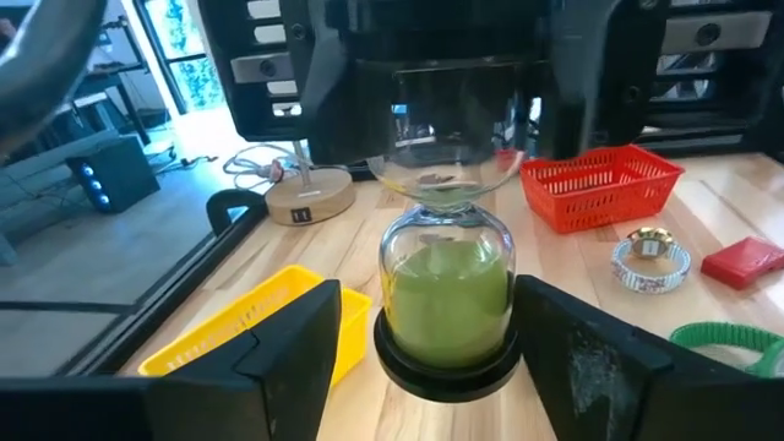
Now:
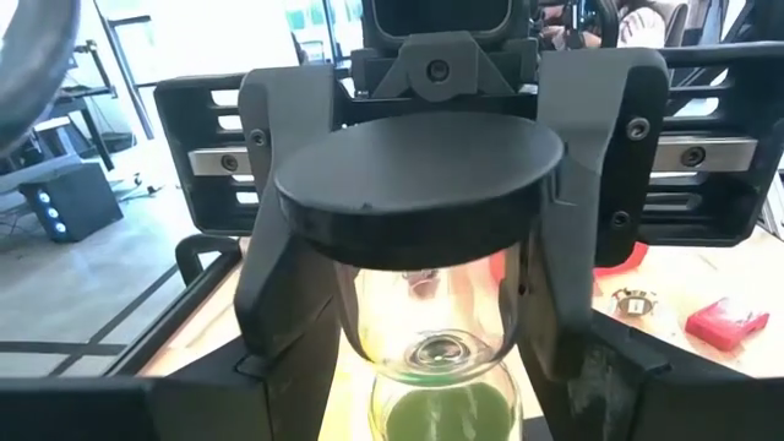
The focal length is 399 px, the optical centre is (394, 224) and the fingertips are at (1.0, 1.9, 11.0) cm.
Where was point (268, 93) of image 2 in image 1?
out of view
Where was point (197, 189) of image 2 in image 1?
[239, 97]
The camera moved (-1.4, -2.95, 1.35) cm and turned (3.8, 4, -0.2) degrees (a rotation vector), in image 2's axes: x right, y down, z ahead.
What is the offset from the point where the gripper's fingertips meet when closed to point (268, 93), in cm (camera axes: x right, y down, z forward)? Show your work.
Same point in image 1: out of view, so can't triangulate
Depth: about 10.8 cm
Right of the camera = (x - centre x) * depth / focal length = (268 - 394) * 10.8 / 399 = -3.4 cm
Down from the camera = (y - centre y) * depth / focal length = (93 - 224) * 10.8 / 399 = -3.5 cm
From the fingertips = (right, down, depth) - fingertips = (-3.4, -3.5, 10.8) - (1.0, 1.9, 11.0) = (-4.4, -5.4, -0.2) cm
Between the fingers? no
